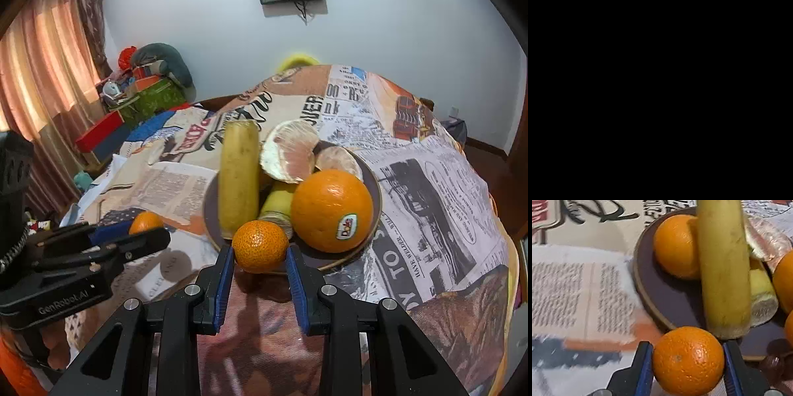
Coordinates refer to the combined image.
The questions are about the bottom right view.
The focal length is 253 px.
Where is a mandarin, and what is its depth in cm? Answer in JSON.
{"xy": [688, 362], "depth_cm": 10.1}
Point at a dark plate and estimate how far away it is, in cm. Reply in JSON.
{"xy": [648, 283], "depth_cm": 20.5}
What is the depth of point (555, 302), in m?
0.175
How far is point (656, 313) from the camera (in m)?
0.183
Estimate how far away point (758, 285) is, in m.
0.201
